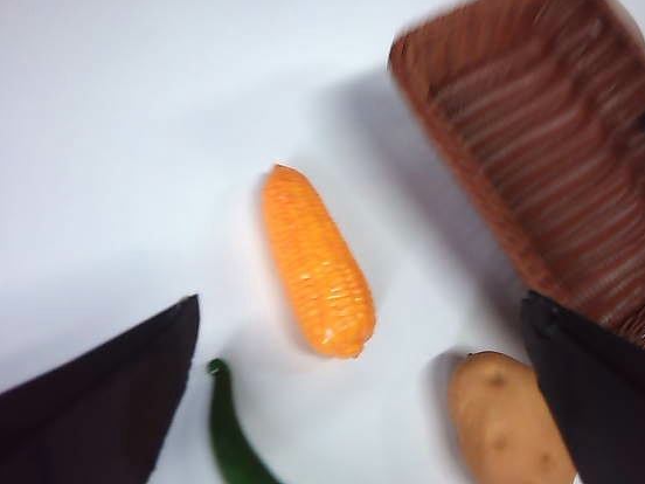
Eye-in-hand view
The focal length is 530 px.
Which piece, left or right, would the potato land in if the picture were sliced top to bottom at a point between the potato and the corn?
right
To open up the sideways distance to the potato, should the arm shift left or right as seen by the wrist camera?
left
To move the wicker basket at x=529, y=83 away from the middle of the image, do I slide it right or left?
right
